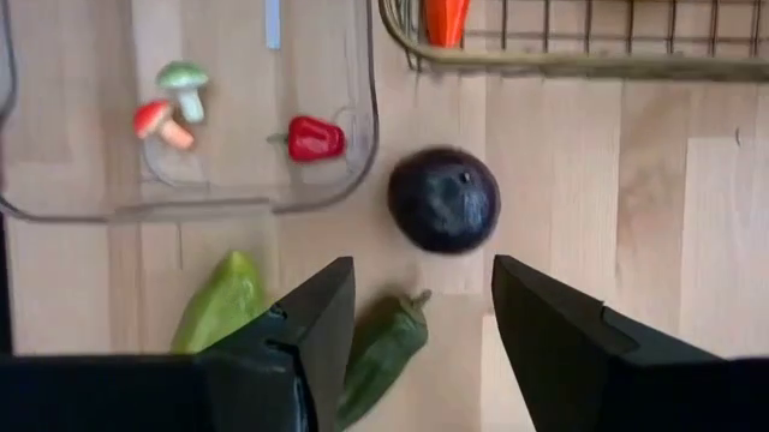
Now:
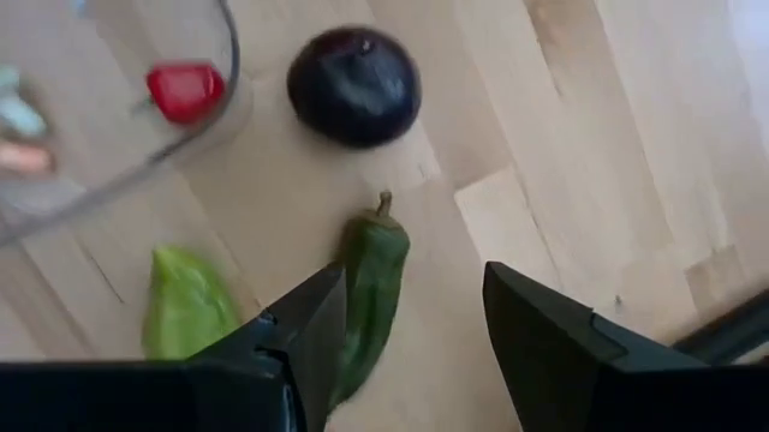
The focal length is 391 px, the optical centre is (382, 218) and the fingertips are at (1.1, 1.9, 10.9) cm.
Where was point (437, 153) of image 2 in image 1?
[486, 278]
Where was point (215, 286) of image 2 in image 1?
[258, 299]
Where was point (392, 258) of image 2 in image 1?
[406, 347]
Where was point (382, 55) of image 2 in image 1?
[476, 190]
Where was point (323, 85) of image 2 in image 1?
[419, 193]
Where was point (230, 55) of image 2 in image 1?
[360, 132]
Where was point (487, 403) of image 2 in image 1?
out of view
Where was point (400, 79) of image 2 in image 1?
[481, 214]
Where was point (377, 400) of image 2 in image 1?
out of view
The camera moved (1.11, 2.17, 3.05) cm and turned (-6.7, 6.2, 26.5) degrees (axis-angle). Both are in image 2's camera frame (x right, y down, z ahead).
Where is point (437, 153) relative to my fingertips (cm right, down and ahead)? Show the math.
Same point in image 1: (486, 278)
Lens distortion: small
Without the rotation = (486, 278) rotated by (6.7, -6.2, -26.5) degrees = (448, 191)
Disparity in y = 191 - 153 = 38 px
Pixels from centre = 191 - 218 = -27 px
Depth = (focal length · move down - pixels from centre · move ahead) / disparity = (391 · 2.17 - (-27) · 3.05) / 38 = (848.47 - (-82.35)) / 38 = 930.82 / 38 = 24.5 cm
Right of the camera = (x - centre x) · depth / focal length = (437 - 382) · 24.5 / 391 = 3.4 cm
Down from the camera = (y - centre y) · depth / focal length = (153 - 218) · 24.5 / 391 = -4.1 cm
Offset = (right, down, depth) - fingertips = (3.4, -4.1, 24.5) - (1.1, 1.9, 10.9) = (2.3, -6.0, 13.6) cm
Between the fingers? no
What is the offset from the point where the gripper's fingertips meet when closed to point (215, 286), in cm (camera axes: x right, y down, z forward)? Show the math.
Same point in image 1: (258, 299)
Lens distortion: small
Without the rotation = (258, 299) rotated by (6.7, -6.2, -26.5) degrees = (255, 312)
Disparity in x = 255 - 215 = 40 px
Pixels from centre = 255 - 382 = -127 px
Depth = (focal length · move right - pixels from centre · move ahead) / disparity = (391 · 1.11 - (-127) · 3.05) / 40 = (434.01 - (-387.35)) / 40 = 821.36 / 40 = 20.5 cm
Right of the camera = (x - centre x) · depth / focal length = (215 - 382) · 20.5 / 391 = -8.8 cm
Down from the camera = (y - centre y) · depth / focal length = (286 - 218) · 20.5 / 391 = 3.6 cm
Offset = (right, down, depth) - fingertips = (-8.8, 3.6, 20.5) - (1.1, 1.9, 10.9) = (-9.9, 1.7, 9.6) cm
Between the fingers? no
